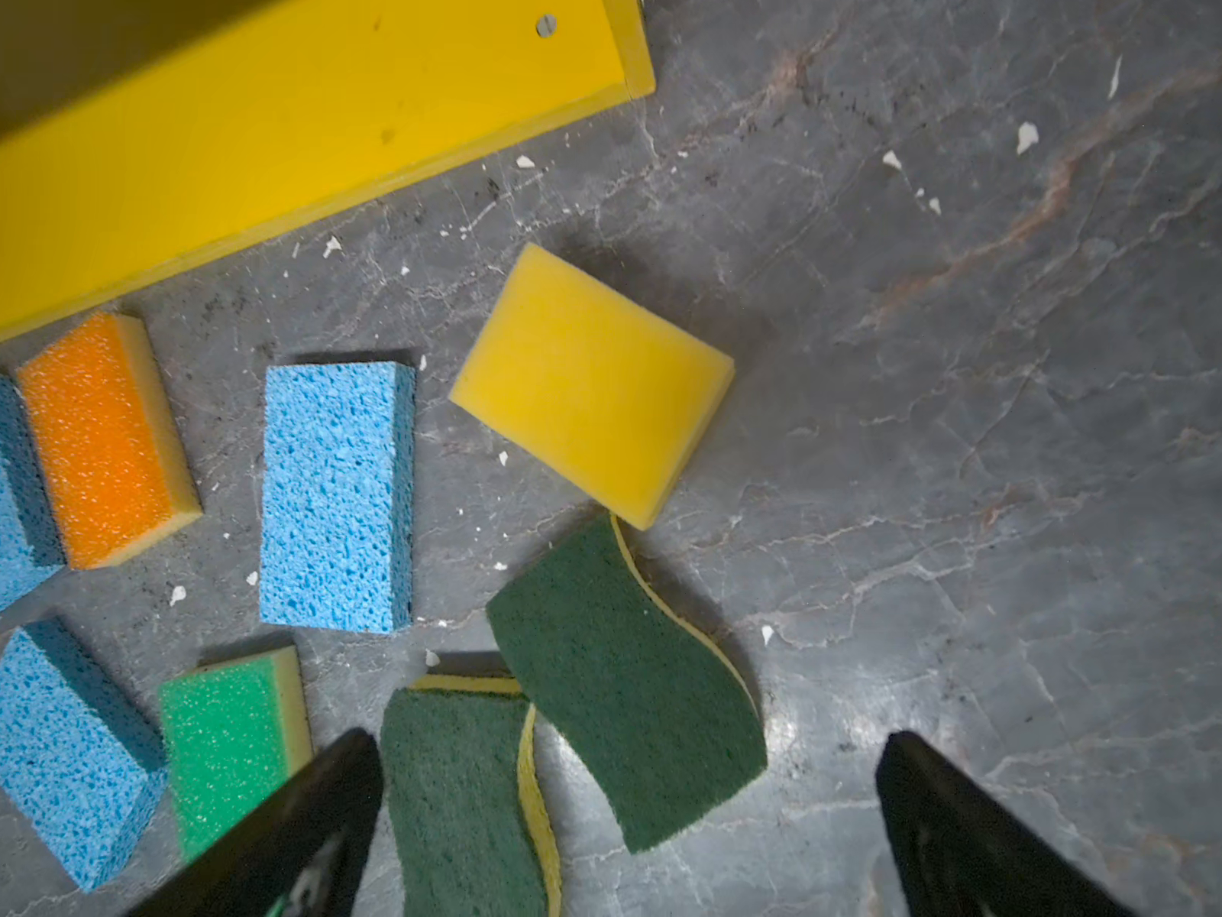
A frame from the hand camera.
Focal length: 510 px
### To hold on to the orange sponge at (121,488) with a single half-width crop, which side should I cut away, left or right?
right

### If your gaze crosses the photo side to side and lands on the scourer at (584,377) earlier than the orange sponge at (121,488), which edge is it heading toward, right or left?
left

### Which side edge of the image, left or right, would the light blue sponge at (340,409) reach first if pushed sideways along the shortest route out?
left

